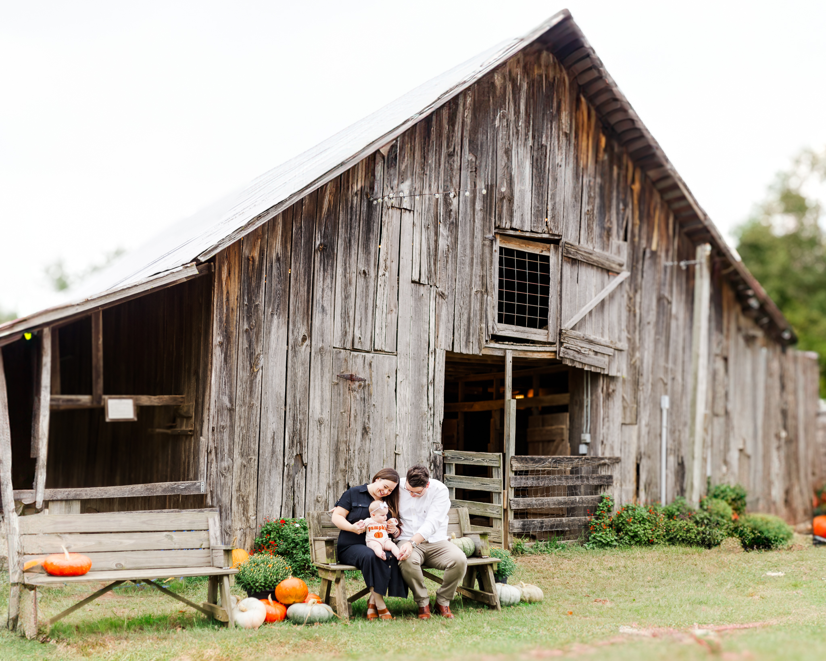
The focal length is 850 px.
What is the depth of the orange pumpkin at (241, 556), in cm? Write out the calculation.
Endpoints: (237, 547), (237, 568)
Real span: about 22.6 cm
Span in the image = 568 - 547 = 21 px
Distance = focal length * real span / span in the image = 850 * 22.6 / 21 = 914.8 cm
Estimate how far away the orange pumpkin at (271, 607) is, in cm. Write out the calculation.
Endpoints: (270, 594), (270, 622)
Real span: about 23.9 cm
Span in the image = 622 - 594 = 28 px
Distance = focal length * real span / span in the image = 850 * 23.9 / 28 = 725.5 cm
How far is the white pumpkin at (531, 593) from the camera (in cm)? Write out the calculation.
Endpoints: (516, 585), (543, 594)
Real span: about 28.0 cm
Span in the image = sqrt((543 - 516)^2 + (594 - 585)^2) = 28 px
Distance = focal length * real span / span in the image = 850 * 28.0 / 28 = 850.0 cm
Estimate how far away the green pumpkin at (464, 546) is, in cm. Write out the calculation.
Endpoints: (452, 533), (473, 554)
Real span: about 27.5 cm
Span in the image = sqrt((473 - 452)^2 + (554 - 533)^2) = 30 px
Distance = focal length * real span / span in the image = 850 * 27.5 / 30 = 779.2 cm
